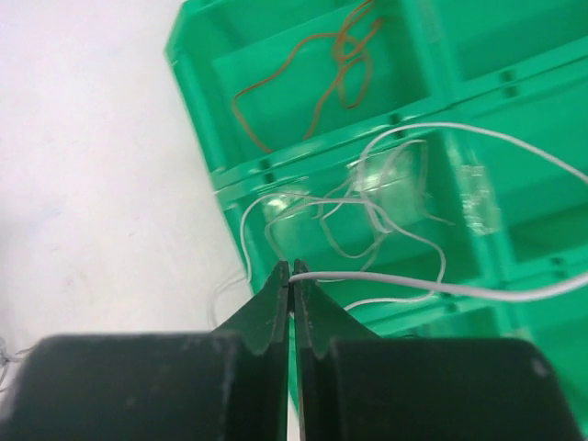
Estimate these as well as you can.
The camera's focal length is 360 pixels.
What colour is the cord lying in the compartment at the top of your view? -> Orange
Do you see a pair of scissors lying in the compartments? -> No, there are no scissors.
Between the green tray at (197,55) and point (518,72), what's the distance (meters)? -> 0.220 metres
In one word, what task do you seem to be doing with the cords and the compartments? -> Sorting
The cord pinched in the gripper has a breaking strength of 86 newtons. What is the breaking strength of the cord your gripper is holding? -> 86 newtons
